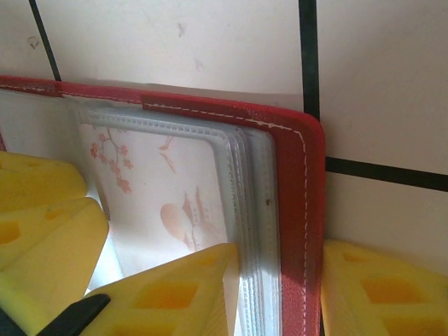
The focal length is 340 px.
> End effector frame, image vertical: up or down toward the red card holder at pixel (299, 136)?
Up.
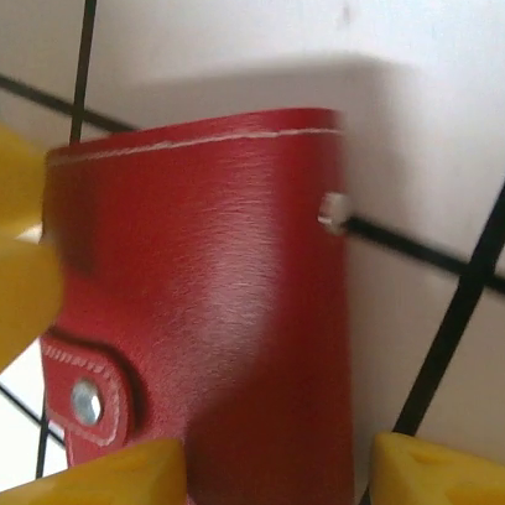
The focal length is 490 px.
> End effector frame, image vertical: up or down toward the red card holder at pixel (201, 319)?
Up.
